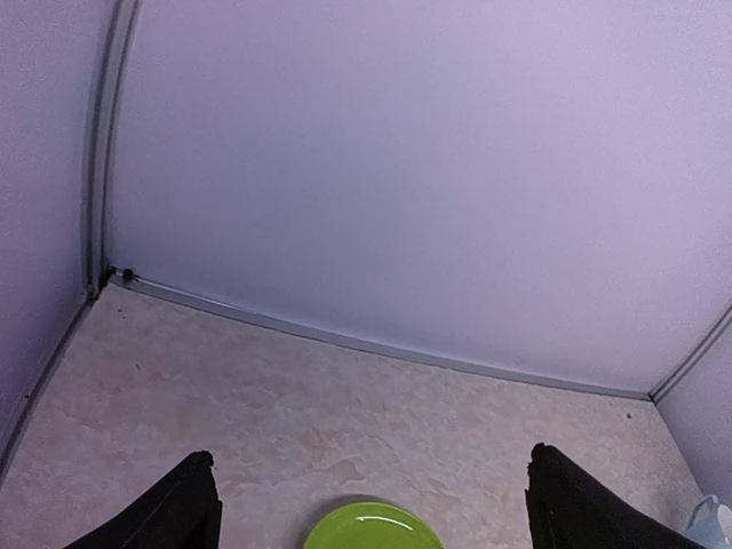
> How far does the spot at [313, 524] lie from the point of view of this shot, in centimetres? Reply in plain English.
The range from the camera to the spot at [313, 524] is 33.2 cm.
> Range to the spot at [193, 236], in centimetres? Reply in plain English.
Measured from the camera, the spot at [193, 236] is 46.4 cm away.
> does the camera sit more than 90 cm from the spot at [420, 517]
Nope.
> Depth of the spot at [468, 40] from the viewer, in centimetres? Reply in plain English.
The range from the camera to the spot at [468, 40] is 36.4 cm.
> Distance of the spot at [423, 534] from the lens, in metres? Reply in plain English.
The depth of the spot at [423, 534] is 0.344 m.
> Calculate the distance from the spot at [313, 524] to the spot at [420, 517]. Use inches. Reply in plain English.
The direct distance between the spot at [313, 524] and the spot at [420, 517] works out to 4.6 in.
